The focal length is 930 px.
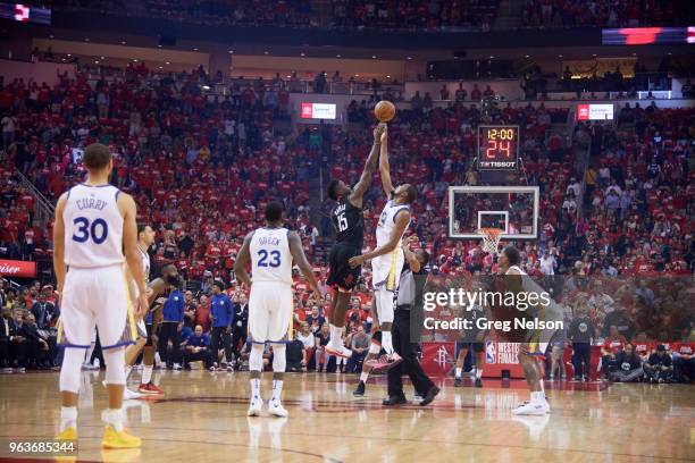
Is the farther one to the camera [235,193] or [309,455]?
[235,193]

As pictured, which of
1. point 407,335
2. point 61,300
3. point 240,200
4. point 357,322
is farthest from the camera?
point 240,200

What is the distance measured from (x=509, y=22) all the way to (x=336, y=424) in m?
31.5

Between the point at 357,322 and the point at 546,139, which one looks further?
the point at 546,139

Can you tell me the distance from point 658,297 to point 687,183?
11.3 meters

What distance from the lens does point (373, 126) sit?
35.5 m

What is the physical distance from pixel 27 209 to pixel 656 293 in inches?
623

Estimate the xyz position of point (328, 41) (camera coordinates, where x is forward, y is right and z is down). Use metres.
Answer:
(38.69, -0.78, -7.94)

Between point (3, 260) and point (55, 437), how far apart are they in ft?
51.1

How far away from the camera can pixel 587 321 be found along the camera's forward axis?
1923cm

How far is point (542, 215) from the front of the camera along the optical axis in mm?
29469

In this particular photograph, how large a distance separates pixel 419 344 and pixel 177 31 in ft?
73.6

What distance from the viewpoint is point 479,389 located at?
612 inches

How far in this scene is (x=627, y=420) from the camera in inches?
433

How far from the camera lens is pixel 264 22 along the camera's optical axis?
38.0m

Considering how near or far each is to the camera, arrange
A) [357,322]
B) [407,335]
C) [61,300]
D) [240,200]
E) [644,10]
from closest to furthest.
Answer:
[61,300] < [407,335] < [357,322] < [240,200] < [644,10]

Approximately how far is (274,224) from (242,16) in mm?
29213

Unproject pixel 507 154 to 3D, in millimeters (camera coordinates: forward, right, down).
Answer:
(23750, 4089, -1965)

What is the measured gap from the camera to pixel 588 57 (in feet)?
133

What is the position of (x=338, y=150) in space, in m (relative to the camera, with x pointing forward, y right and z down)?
(34.25, -0.31, -3.00)

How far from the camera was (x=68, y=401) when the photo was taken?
716 centimetres

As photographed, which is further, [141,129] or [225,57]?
[225,57]

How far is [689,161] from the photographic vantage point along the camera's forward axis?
31250mm
